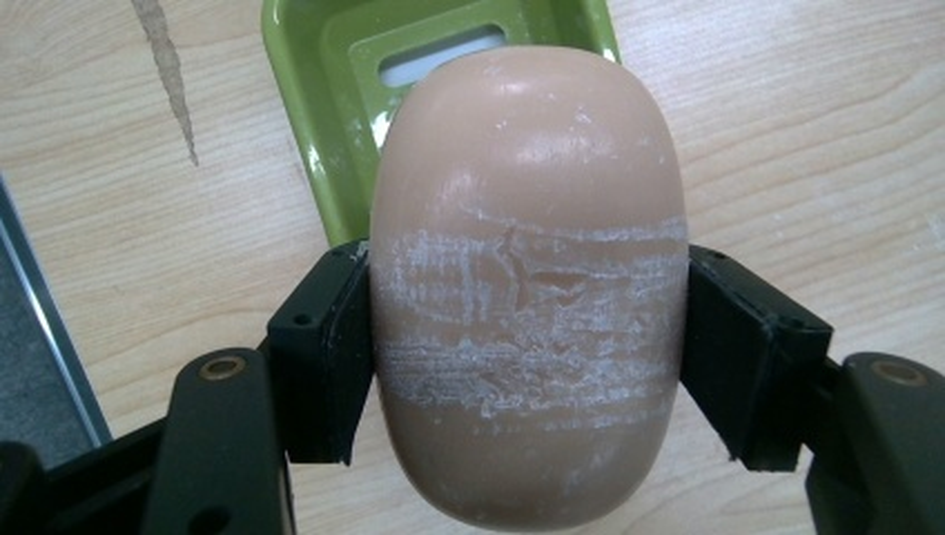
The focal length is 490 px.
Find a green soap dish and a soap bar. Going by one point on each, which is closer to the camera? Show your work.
Green soap dish: pixel (353, 50), depth ≈ 16.1 cm
Soap bar: pixel (529, 239), depth ≈ 6.5 cm
Depths: 6.5 < 16.1
Closer to the camera: soap bar
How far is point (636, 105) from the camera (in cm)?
6.9
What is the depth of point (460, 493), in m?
0.078
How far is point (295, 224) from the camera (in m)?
0.174
